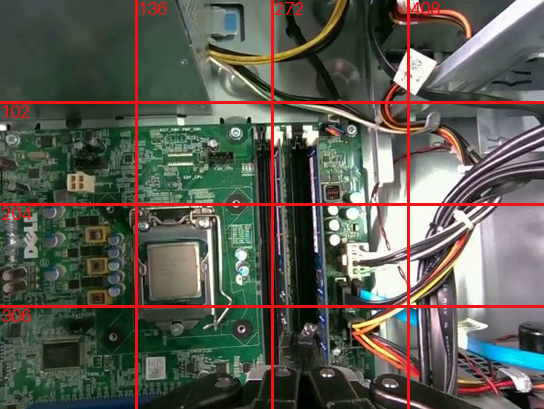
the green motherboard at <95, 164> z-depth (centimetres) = 22
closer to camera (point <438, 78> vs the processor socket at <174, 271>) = point <438, 78>
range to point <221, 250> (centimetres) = 22
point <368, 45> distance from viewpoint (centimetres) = 24
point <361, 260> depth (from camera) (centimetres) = 20
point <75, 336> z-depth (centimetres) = 21
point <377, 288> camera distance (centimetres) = 23
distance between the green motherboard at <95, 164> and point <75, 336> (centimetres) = 10
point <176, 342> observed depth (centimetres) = 21
